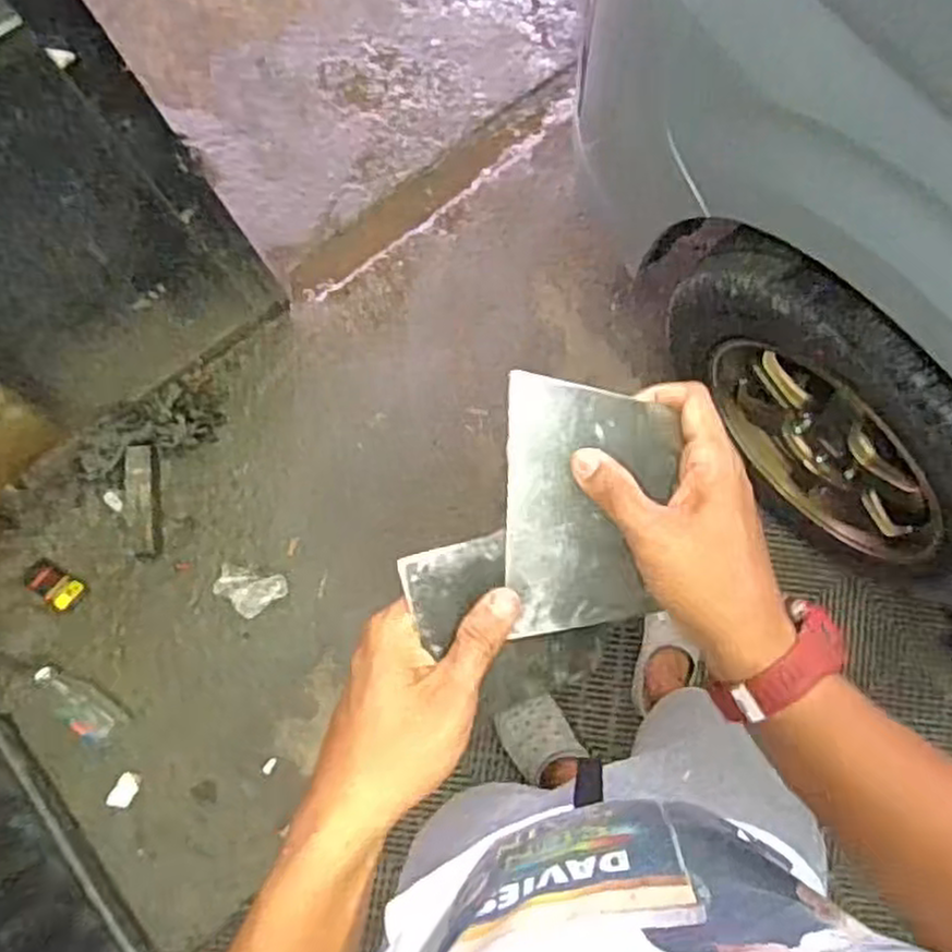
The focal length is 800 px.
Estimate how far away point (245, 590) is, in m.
1.494
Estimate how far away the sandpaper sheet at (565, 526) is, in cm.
44.3
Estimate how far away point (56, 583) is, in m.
1.473
